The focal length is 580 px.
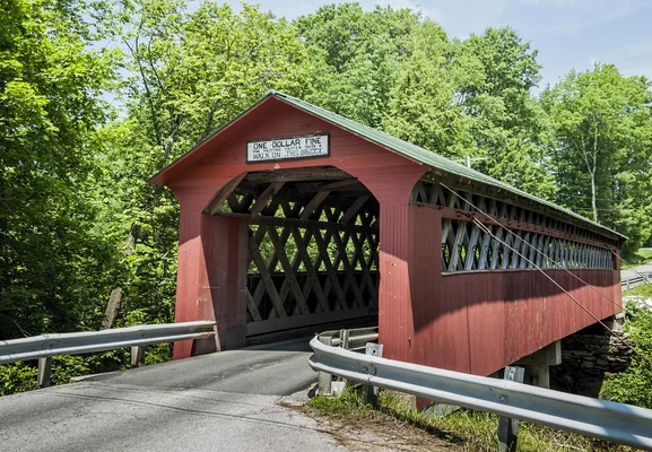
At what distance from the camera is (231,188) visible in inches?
348

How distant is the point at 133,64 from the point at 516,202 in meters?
13.9

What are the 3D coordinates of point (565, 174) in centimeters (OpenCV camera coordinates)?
(1741, -374, 4203)

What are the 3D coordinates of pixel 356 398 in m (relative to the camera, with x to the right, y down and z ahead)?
(0.30, 1.67, 5.60)

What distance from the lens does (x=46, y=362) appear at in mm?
6677

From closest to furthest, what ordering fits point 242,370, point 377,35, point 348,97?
point 242,370 → point 348,97 → point 377,35

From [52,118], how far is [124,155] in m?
6.95

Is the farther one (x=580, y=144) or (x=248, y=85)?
(x=580, y=144)

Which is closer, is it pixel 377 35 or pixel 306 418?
pixel 306 418

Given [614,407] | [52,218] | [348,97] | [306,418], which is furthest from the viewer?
[348,97]

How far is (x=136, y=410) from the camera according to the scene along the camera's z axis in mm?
5460

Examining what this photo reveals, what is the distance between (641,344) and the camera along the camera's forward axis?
1665 centimetres

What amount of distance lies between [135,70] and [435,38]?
86.7 ft

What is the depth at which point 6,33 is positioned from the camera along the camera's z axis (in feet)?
34.0

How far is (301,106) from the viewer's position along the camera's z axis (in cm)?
788

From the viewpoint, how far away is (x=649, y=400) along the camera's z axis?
42.7ft

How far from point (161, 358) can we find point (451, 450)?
931 cm

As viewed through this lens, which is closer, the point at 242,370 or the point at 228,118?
the point at 242,370

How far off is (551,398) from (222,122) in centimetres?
1642

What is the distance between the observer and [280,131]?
8240 mm

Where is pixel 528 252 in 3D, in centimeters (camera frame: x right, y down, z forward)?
(421, 55, 1203)

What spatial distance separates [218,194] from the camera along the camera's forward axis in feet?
29.2

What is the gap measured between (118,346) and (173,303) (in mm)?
10565
